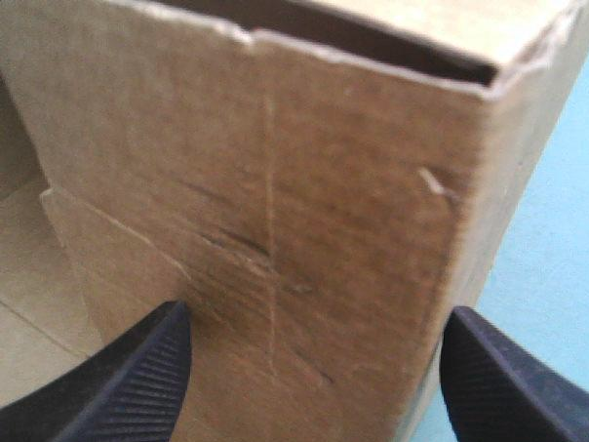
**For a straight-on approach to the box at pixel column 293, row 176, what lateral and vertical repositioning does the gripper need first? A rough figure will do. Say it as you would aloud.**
zero centimetres left, then five centimetres up

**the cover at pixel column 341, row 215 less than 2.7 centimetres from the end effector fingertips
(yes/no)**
no

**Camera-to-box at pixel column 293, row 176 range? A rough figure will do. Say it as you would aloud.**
eight centimetres

